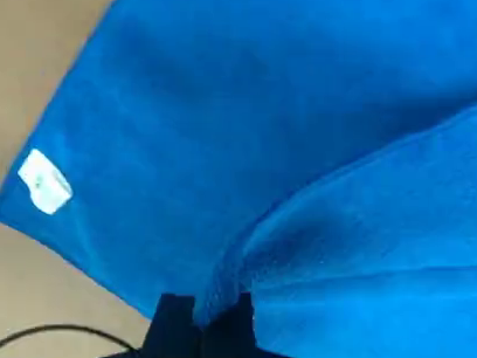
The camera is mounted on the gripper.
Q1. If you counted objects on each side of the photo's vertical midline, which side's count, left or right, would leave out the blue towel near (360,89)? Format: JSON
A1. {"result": "left"}

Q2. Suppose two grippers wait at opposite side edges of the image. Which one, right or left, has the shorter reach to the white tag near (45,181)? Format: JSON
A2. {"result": "left"}

